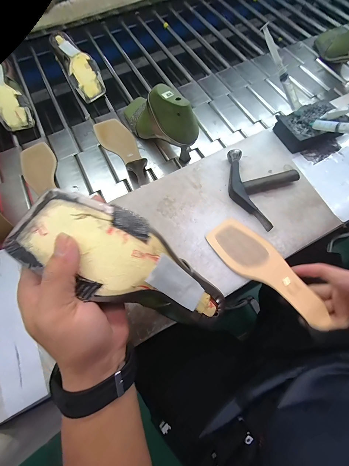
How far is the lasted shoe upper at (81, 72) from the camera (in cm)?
60.7
